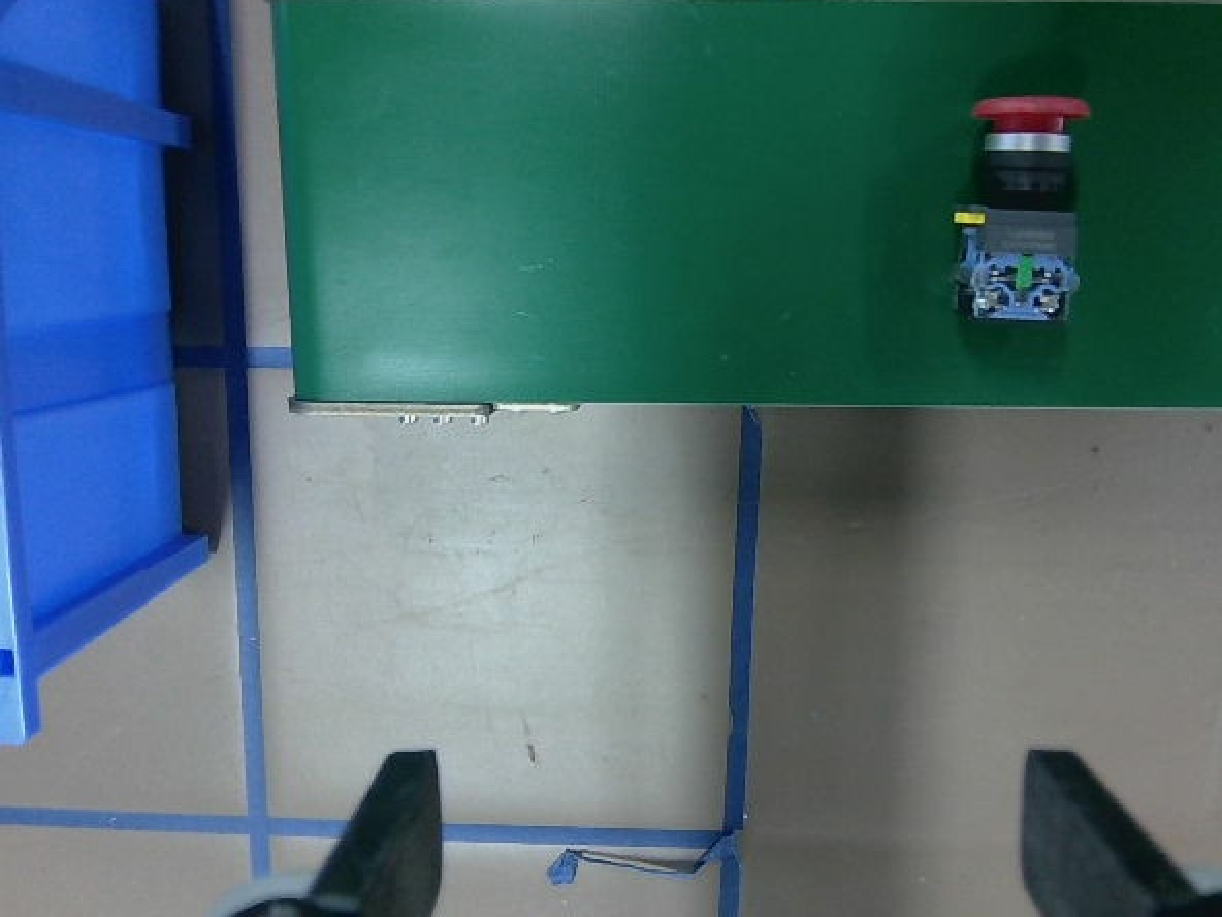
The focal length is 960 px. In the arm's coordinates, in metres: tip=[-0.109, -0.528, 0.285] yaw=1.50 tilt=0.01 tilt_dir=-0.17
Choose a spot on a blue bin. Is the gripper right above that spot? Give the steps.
Blue bin: pixel (93, 544)
Going straight down, the gripper lands at: (697, 468)
Offset right in the image ≈ -0.242 m
Offset up in the image ≈ -0.013 m
Image right, in the arm's axes = (cos(yaw), sin(yaw)) = (cos(1.50), sin(1.50)) = (0.071, 0.997)
Image up, in the arm's axes = (-sin(yaw), cos(yaw)) = (-0.997, 0.071)
Move = offset right × image right + offset up × image up = -0.242 × (0.071, 0.997) + (-0.013) × (-0.997, 0.071) = (-0.004, -0.242) m
New position = tip + move = (-0.109, -0.528) + (-0.004, -0.242) = (-0.113, -0.770) m
Distance to move = √((-0.004)² + (-0.242)²) = 0.242 m
Lined up (within 0.02 m)? 0.242 ≥ 0.02, so no
